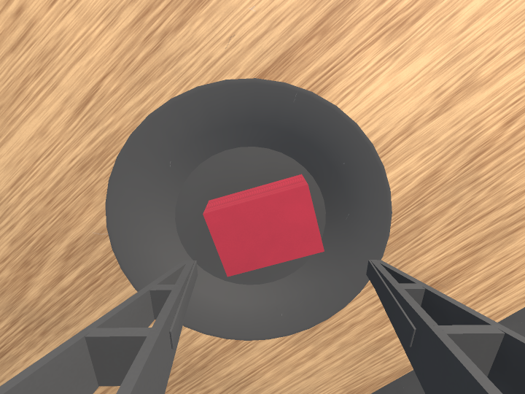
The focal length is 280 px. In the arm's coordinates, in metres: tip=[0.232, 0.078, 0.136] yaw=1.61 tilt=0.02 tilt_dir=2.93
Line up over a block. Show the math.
Block: pixel (264, 225)
Going straight down, the gripper lands at: (269, 182)
Gap right in the image ≈ -0.004 m
Gap up in the image ≈ -0.024 m
Image right, in the arm's axes = (cos(yaw), sin(yaw)) = (cos(1.61), sin(1.61)) = (-0.039, 0.999)
Image up, in the arm's axes = (-sin(yaw), cos(yaw)) = (-0.999, -0.039)
Move = gap right × image right + gap up × image up = -0.004 × (-0.039, 0.999) + (-0.024) × (-0.999, -0.039) = (0.024, -0.003) m
Goal = tip + move = (0.232, 0.078) + (0.024, -0.003) = (0.256, 0.075) m
Distance to move = √(0.024² + (-0.003)²) = 0.024 m
Lined up already (within 0.02 m)? 0.024 ≥ 0.02, so no
